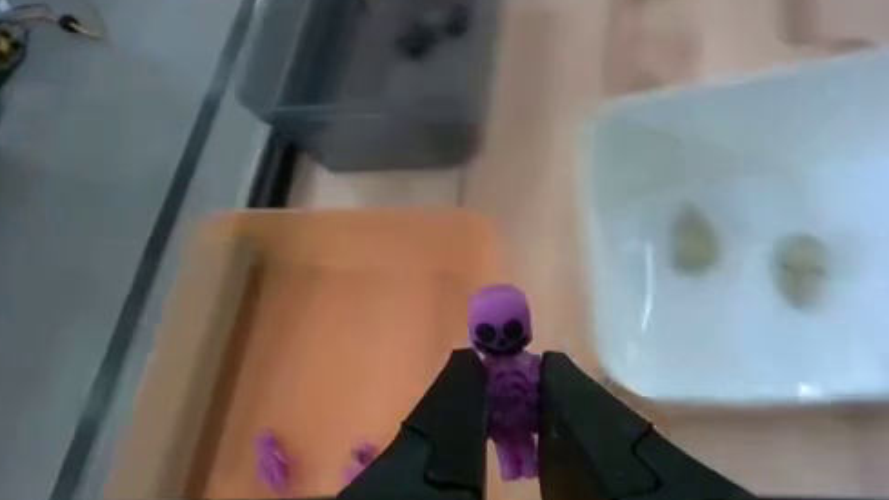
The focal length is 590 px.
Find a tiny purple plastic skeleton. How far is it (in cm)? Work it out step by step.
Position in the image: (499, 308)
Edges: (493, 285), (528, 477)
Size in the image = √((528 − 493)² + (477 − 285)²) = 195 px
Real size ≈ 3.2 cm
Depth = focal length × real size ÷ size in the image = 590 × 3.2 ÷ 195 = 9.7 cm
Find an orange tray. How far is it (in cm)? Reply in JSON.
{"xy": [313, 328], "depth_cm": 37.1}
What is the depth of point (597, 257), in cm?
24.7
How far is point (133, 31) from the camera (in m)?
2.095
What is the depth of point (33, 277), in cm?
177.6
